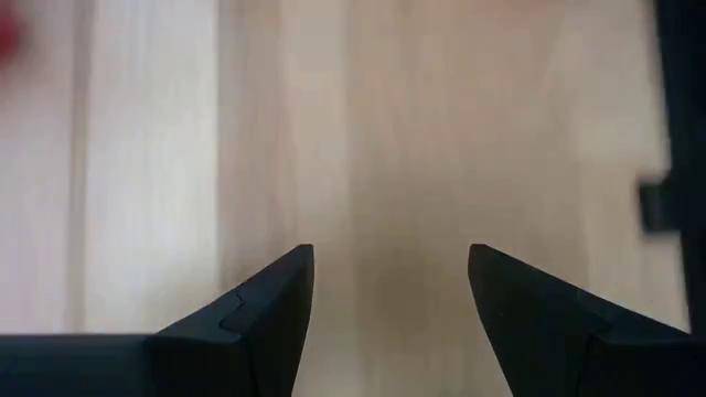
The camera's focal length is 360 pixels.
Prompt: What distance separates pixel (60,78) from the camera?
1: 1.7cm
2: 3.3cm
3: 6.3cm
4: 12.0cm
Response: 4

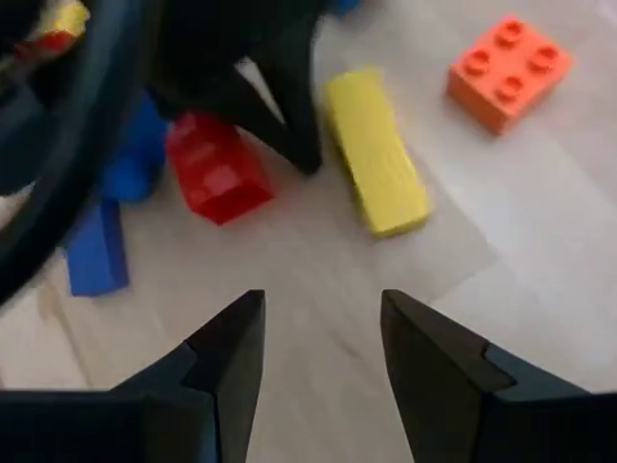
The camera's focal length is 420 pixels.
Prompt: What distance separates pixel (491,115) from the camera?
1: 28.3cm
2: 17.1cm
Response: 2

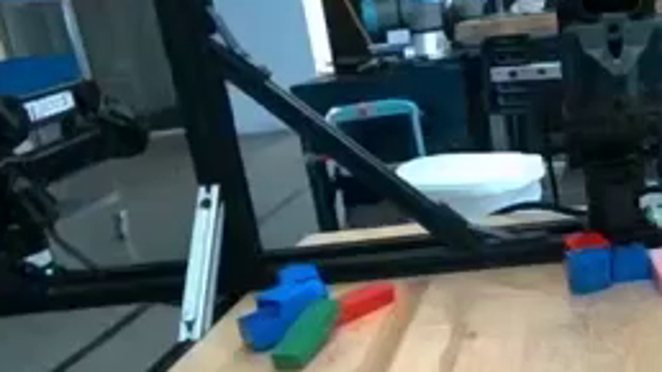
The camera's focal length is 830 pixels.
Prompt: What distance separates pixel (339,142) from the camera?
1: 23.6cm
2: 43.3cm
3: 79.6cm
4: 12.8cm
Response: 3

